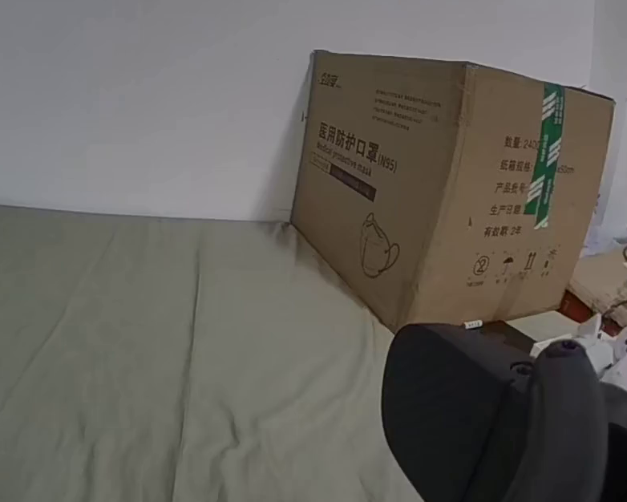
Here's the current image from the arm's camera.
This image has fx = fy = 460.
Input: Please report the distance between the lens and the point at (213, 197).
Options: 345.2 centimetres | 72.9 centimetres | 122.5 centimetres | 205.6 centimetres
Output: 122.5 centimetres
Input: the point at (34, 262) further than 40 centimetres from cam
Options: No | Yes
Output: Yes
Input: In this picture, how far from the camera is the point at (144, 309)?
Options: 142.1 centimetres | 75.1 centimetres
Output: 75.1 centimetres
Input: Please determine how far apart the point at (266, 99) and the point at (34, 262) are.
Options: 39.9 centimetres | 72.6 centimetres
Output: 72.6 centimetres
